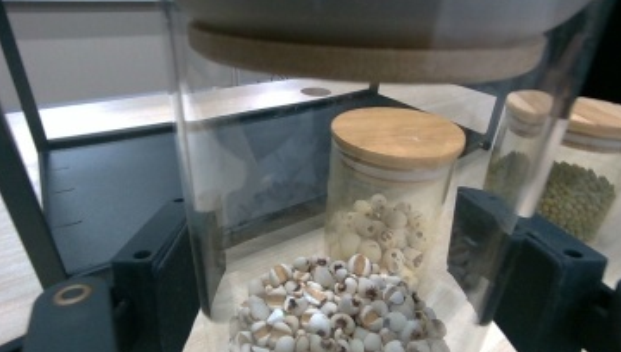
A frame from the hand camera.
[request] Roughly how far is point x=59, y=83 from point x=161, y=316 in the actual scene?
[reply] 1905 mm
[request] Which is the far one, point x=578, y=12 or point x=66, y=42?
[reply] point x=66, y=42
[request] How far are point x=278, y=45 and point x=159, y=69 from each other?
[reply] 1962 mm
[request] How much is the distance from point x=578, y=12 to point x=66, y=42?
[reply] 1922 mm
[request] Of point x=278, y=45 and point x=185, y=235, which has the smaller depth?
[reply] point x=278, y=45
